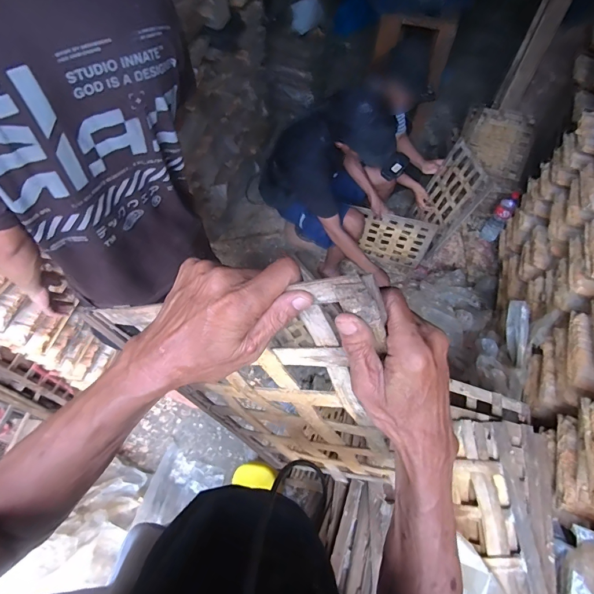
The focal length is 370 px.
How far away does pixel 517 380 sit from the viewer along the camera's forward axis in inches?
44.94

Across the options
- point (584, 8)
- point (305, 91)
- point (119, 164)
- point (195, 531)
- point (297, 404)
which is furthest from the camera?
point (305, 91)

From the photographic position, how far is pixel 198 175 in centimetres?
164.7

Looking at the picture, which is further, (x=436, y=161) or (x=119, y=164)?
(x=436, y=161)

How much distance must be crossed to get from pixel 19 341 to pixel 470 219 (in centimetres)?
208.3

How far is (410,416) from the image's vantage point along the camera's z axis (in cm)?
29.0

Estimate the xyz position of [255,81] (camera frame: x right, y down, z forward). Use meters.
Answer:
(-0.218, -1.137, 1.972)

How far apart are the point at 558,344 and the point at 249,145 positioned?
184.7 cm

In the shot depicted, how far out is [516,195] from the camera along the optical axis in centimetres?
176.0

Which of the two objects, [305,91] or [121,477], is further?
[305,91]

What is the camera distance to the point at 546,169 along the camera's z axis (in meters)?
1.496

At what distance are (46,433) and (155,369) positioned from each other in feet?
0.424

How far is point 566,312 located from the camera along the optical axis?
1097 millimetres

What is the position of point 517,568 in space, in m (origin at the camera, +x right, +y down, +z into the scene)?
(0.431, 0.530, 0.731)

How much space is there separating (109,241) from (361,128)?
2.691ft

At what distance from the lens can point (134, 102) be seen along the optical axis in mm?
601

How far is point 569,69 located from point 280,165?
1.529m

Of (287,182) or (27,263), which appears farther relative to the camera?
(287,182)

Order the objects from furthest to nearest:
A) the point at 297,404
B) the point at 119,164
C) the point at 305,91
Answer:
the point at 305,91 → the point at 119,164 → the point at 297,404

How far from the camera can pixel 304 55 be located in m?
2.381

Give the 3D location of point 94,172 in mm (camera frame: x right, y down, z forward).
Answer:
(-343, -211, 632)

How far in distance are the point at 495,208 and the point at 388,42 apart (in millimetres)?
1089

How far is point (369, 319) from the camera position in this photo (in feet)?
0.903
